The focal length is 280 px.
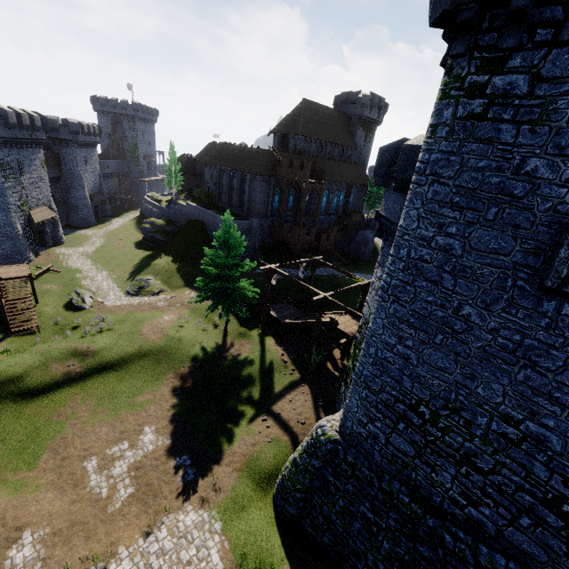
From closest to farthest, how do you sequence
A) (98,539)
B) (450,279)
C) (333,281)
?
1. (450,279)
2. (98,539)
3. (333,281)

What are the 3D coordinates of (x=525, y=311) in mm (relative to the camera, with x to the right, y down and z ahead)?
(5637, 633, 6645)

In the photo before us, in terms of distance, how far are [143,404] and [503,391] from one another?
778 inches

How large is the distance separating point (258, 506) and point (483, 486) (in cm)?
1053

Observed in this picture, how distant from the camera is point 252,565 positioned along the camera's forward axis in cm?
1170

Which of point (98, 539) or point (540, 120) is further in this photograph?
point (98, 539)

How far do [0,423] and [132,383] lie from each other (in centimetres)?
693

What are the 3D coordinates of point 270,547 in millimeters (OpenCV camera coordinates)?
(-594, 11327, 12266)

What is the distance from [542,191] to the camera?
239 inches

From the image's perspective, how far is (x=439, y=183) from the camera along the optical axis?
295 inches

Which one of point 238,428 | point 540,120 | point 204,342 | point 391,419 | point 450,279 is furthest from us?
point 204,342

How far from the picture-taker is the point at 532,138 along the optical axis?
6035 millimetres

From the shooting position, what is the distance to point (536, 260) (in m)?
6.35

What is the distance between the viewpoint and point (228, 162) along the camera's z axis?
4300 centimetres

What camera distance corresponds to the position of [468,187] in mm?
7027

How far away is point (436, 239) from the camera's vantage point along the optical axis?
25.5 ft

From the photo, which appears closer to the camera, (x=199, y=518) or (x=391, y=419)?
(x=391, y=419)

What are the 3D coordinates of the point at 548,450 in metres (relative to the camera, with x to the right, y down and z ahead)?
(6.31, 3.97, 6.81)

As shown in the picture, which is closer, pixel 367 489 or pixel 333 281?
pixel 367 489

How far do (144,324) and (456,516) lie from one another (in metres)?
25.3

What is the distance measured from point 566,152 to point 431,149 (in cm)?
269

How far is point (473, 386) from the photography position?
777cm

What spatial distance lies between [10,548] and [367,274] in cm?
4668
